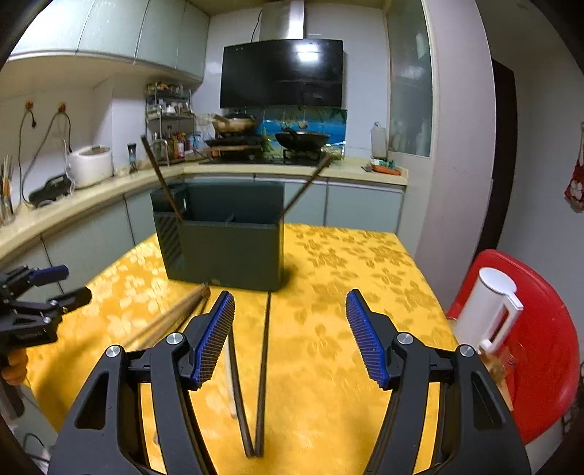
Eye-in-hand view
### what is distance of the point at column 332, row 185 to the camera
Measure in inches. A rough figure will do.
Approximately 41 in.

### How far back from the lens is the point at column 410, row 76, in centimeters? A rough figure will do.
It's 80 cm away.

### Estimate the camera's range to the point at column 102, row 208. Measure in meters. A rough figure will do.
Maybe 0.63 m.

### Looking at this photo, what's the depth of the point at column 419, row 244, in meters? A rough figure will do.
0.79 m, roughly.

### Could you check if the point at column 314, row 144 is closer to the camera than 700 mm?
No

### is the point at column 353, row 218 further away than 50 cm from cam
Yes

